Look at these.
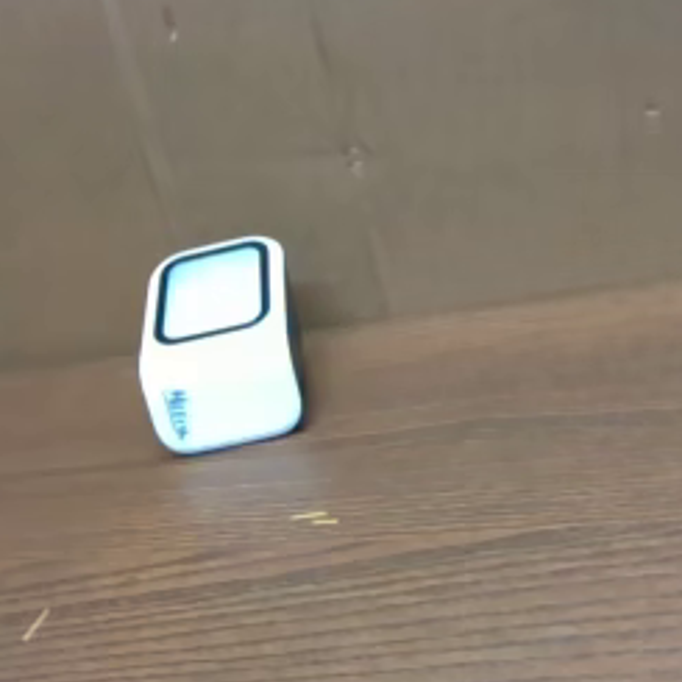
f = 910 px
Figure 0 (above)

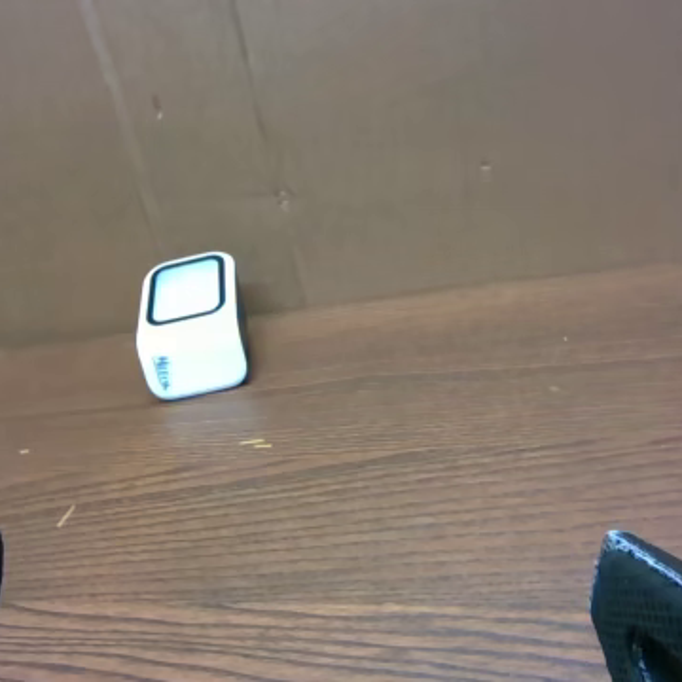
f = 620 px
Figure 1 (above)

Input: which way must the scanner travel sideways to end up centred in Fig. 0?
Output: Right.
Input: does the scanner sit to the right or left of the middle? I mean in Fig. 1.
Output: Left.
